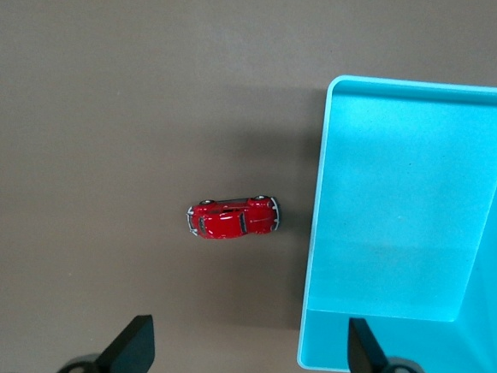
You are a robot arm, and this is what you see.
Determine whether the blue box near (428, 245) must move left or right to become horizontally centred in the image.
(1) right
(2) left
(2) left
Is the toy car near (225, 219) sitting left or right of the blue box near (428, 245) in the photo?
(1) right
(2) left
(2) left
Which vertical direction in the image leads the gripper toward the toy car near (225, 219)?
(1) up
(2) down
(1) up
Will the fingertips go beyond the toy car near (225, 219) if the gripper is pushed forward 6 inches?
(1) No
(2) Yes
(1) No
